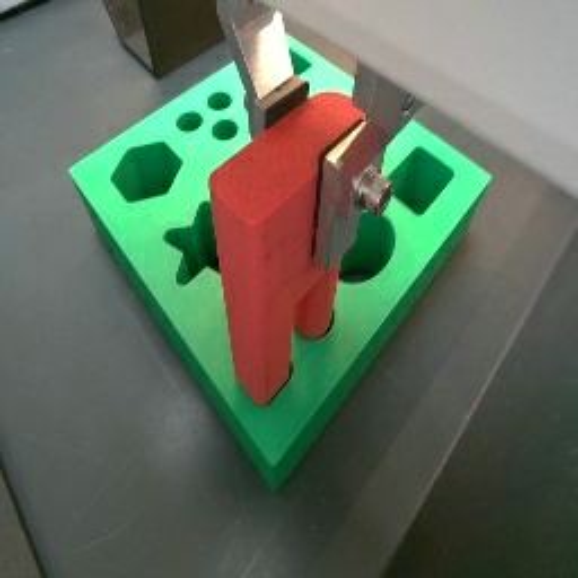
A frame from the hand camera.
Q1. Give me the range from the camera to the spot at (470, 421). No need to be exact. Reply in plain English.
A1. The spot at (470, 421) is at a depth of 9 inches.

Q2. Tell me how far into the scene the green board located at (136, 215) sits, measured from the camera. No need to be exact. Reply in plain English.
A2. The green board located at (136, 215) sits 10 inches from the camera.

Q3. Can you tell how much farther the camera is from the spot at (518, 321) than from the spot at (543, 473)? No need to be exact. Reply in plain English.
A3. How much farther the spot at (518, 321) is than the spot at (543, 473) from the camera: 5 inches.

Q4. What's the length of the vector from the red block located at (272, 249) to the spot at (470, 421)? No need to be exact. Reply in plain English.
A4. The actual distance between the red block located at (272, 249) and the spot at (470, 421) is close to 7 inches.

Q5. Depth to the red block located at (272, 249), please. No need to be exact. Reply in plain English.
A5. Relative to the camera, the red block located at (272, 249) sits at a depth of 5 inches.

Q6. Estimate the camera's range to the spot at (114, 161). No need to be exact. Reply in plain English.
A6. The scene depth at the spot at (114, 161) is 11 inches.

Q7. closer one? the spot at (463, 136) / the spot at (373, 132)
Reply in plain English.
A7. Between the spot at (373, 132) and the spot at (463, 136), the nearer to the camera turns out to be the spot at (373, 132).

